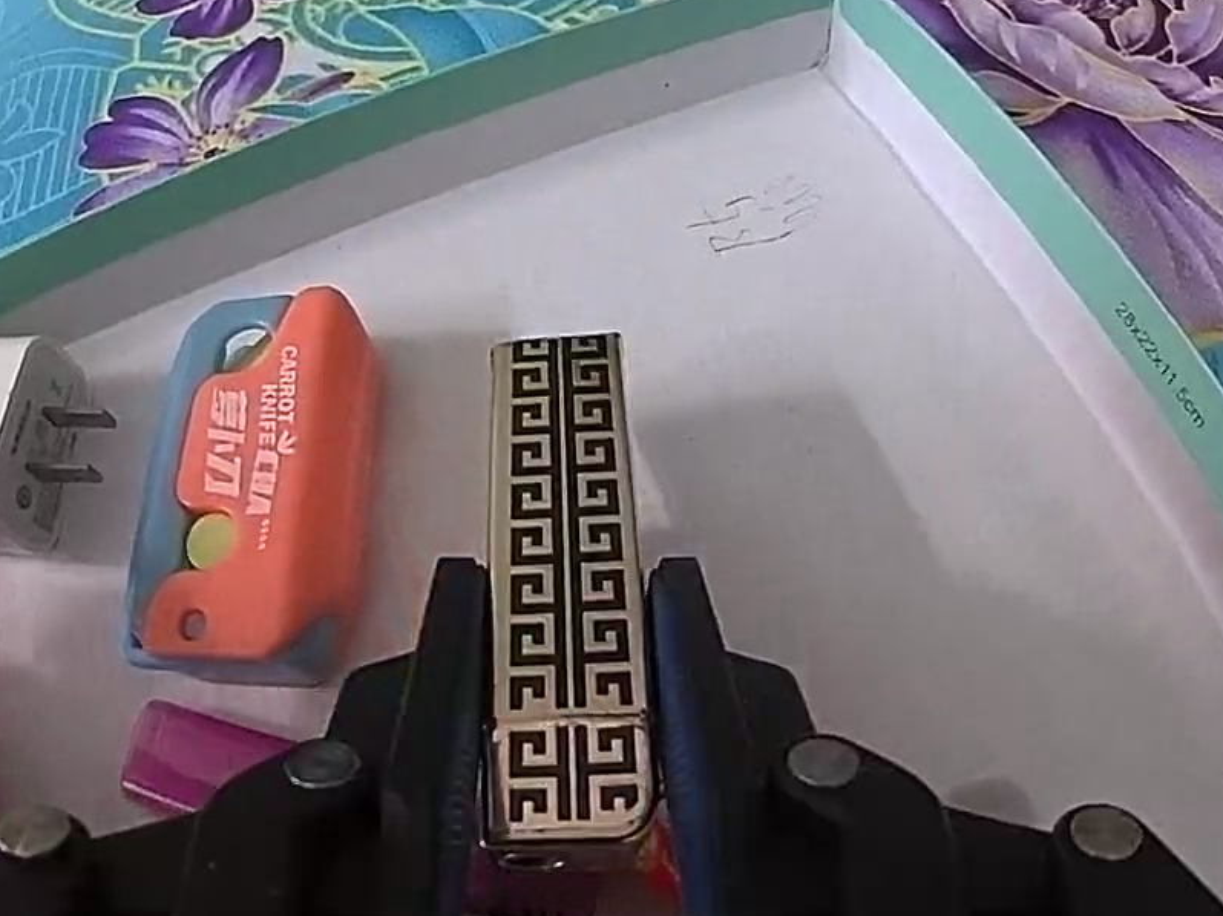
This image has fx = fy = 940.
In the image, should the long black-and-gold patterned case at column 567, row 520 move up or down to reach the shallow white box at column 990, row 366?
=> up
Compared with 4.1 cm, is the long black-and-gold patterned case at column 567, row 520 wider?
=> nope
The shallow white box at column 990, row 366 doesn't move. Which way, right or left, does the long black-and-gold patterned case at column 567, row 520 need to travel in the image to reach it?
=> right
